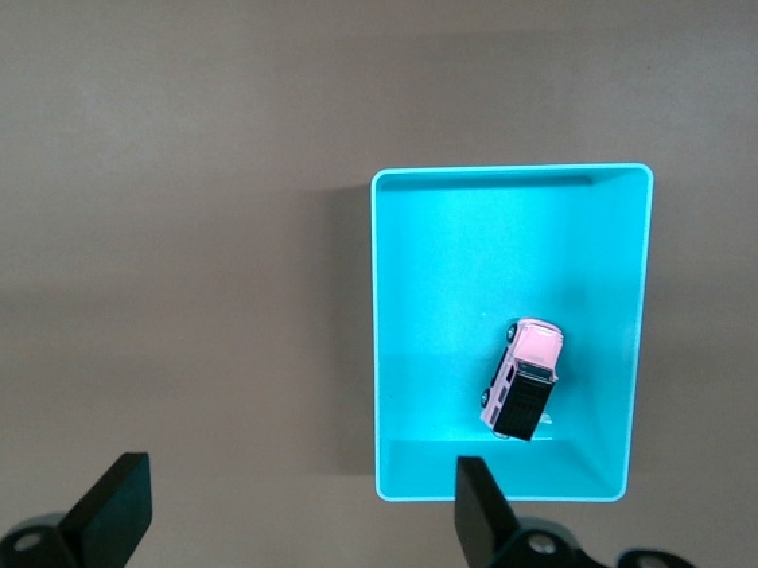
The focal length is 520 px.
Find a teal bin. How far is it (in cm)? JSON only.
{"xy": [481, 248], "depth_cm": 56.3}
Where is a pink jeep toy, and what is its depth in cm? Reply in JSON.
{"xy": [514, 400], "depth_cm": 54.3}
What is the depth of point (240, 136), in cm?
55.4
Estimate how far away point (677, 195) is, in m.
0.54
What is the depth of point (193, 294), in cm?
58.8
